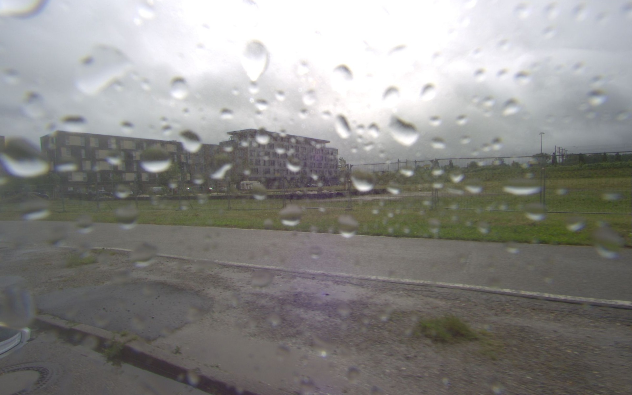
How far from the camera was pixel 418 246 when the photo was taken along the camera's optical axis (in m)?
6.47

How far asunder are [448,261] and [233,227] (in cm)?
664

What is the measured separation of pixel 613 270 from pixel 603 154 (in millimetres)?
7588

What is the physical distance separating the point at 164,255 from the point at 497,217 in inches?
340

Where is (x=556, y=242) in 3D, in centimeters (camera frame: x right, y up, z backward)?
(456, -72, -614)

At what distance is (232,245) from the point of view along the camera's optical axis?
24.5ft

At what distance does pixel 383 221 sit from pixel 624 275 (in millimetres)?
5758

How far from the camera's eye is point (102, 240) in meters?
9.00

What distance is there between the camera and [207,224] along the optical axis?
10.9 meters

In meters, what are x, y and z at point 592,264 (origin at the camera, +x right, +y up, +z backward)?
(4.12, -0.88, -4.83)

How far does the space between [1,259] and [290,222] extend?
6.83m

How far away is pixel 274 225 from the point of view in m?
9.60

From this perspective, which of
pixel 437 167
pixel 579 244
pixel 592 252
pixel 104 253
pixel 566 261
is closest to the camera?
pixel 566 261

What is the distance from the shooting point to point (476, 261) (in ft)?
17.5

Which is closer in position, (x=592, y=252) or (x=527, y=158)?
(x=592, y=252)

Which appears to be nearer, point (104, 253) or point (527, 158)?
point (104, 253)

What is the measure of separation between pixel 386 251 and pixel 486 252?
176 centimetres

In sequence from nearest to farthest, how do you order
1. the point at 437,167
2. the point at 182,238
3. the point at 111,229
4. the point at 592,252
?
the point at 592,252 < the point at 182,238 < the point at 111,229 < the point at 437,167

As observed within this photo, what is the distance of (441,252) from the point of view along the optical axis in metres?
5.94

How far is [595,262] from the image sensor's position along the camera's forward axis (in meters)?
4.88

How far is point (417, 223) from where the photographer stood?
352 inches

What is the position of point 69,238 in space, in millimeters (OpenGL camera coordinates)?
(-7398, -1006, -9678)

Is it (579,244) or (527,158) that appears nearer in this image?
(579,244)
